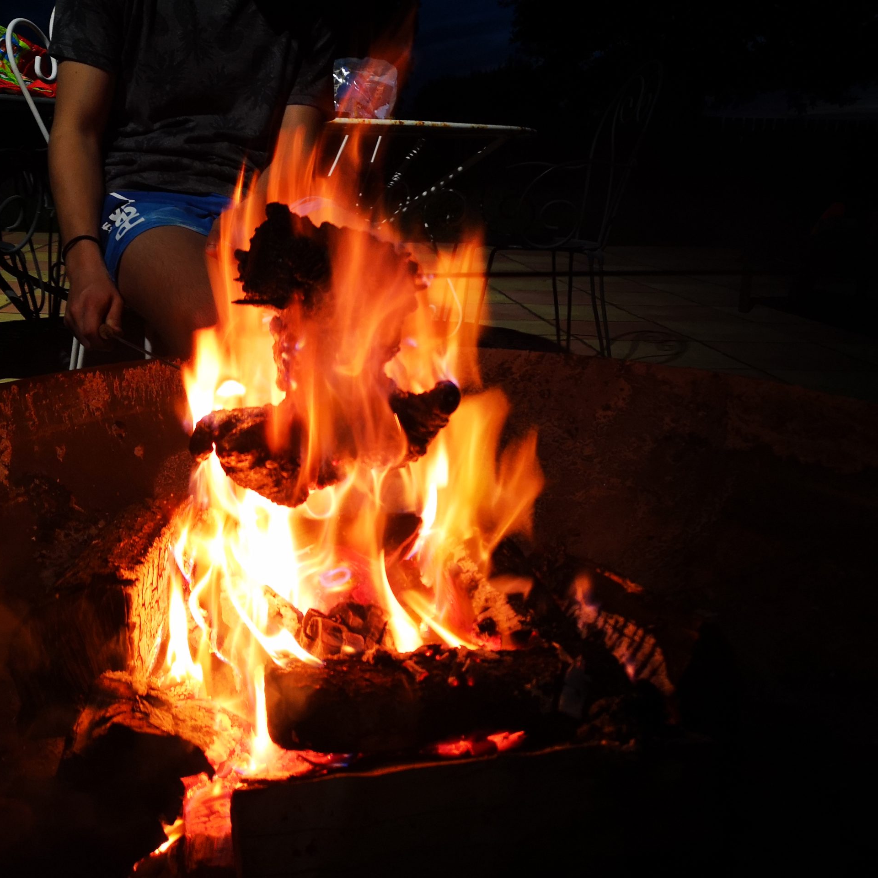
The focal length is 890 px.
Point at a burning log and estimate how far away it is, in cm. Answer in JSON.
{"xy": [415, 697], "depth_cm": 81.2}
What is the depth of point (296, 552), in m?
1.047
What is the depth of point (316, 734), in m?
0.818
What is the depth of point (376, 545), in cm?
104.3
